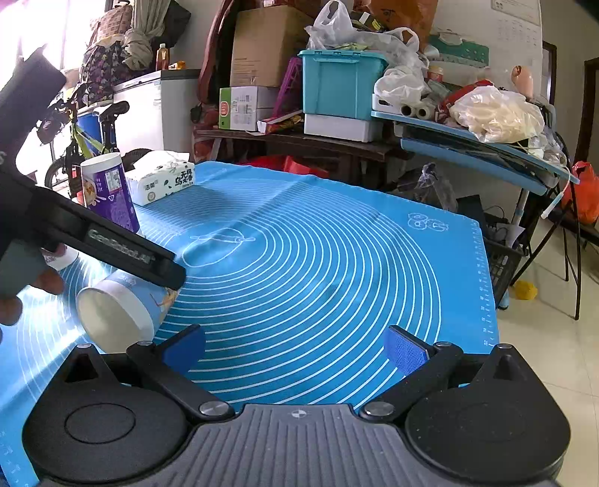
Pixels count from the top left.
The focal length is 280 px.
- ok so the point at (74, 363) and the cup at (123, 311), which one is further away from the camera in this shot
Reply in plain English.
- Of the point at (74, 363) and the cup at (123, 311), the one sitting further away is the cup at (123, 311).
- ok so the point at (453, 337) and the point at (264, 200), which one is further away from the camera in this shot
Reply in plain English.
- Of the point at (453, 337) and the point at (264, 200), the one sitting further away is the point at (264, 200).
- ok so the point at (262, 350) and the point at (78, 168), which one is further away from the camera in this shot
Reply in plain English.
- Of the point at (262, 350) and the point at (78, 168), the one sitting further away is the point at (78, 168).
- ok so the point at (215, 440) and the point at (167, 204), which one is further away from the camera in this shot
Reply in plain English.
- Of the point at (215, 440) and the point at (167, 204), the one sitting further away is the point at (167, 204).
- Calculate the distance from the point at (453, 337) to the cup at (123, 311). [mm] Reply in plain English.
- The direct distance between the point at (453, 337) and the cup at (123, 311) works out to 266 millimetres.
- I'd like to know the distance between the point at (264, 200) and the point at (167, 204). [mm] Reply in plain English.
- The Euclidean distance from the point at (264, 200) to the point at (167, 204) measures 173 millimetres.
